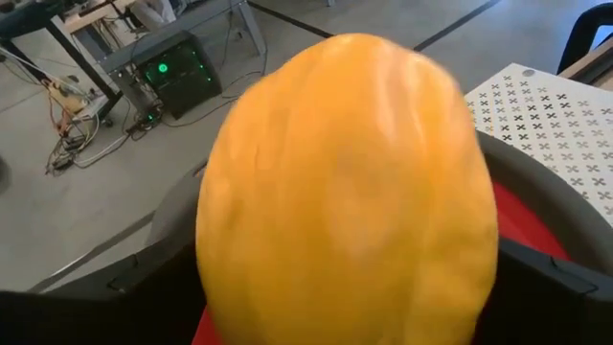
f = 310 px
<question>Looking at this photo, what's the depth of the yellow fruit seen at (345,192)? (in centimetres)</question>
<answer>roughly 6 centimetres</answer>
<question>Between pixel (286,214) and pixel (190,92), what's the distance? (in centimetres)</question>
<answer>roughly 298 centimetres</answer>
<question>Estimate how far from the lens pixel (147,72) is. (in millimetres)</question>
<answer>roughly 2548 millimetres</answer>
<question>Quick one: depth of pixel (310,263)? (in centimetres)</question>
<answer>roughly 6 centimetres</answer>
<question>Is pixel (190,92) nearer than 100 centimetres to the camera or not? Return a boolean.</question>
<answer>false</answer>
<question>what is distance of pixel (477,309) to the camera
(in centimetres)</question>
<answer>roughly 7 centimetres</answer>
